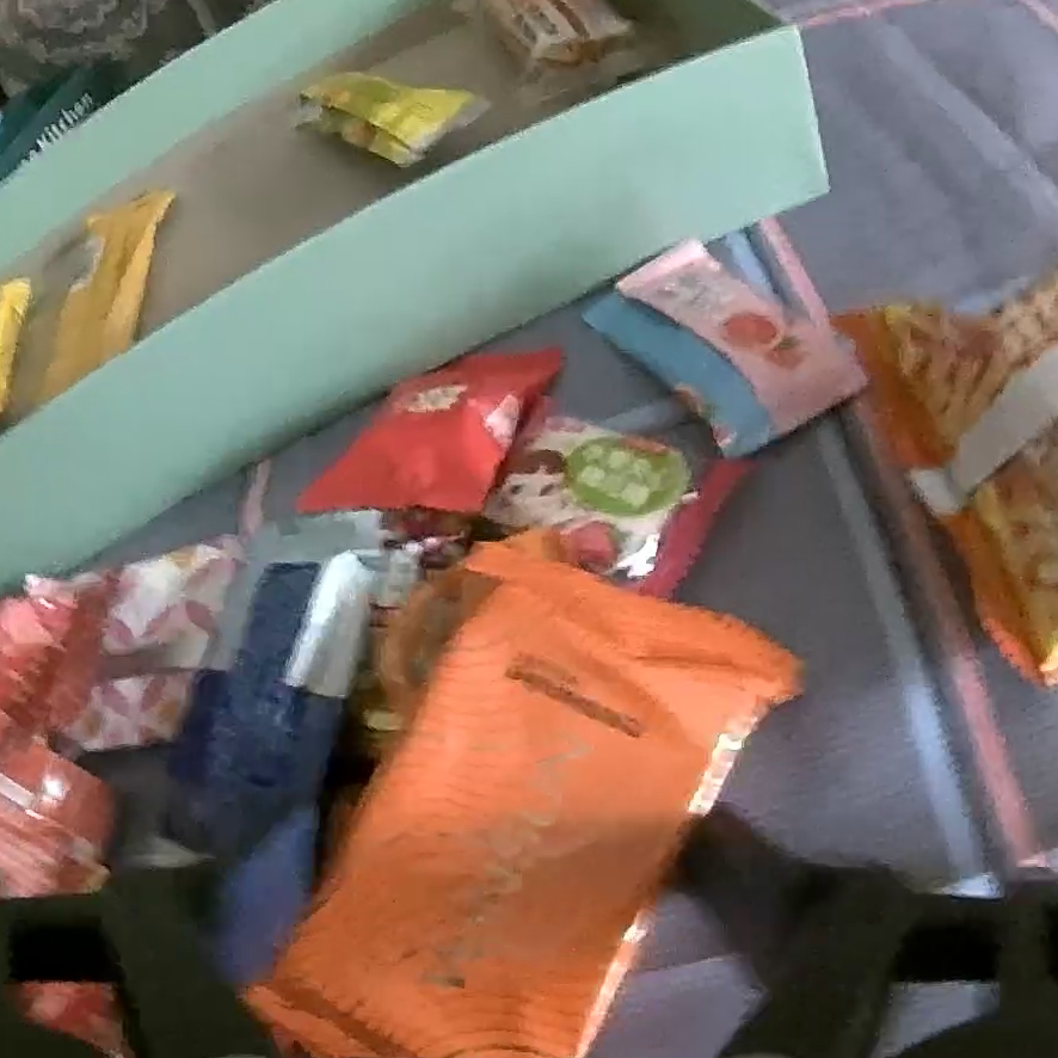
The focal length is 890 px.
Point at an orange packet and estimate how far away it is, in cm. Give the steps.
Location: (508, 853)
Opposite edges: (384, 766), (649, 901)
Size in pixels = sqrt((649 - 384)**2 + (901 - 766)**2) = 297 px
True size ~ 4.8 cm
Distance from the camera = focal length * true size / size in pixels = 890 * 4.8 / 297 = 14.4 cm
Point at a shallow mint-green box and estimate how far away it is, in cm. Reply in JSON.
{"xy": [315, 271], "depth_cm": 21.5}
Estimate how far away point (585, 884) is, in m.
0.131
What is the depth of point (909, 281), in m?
0.204
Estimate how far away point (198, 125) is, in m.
0.376
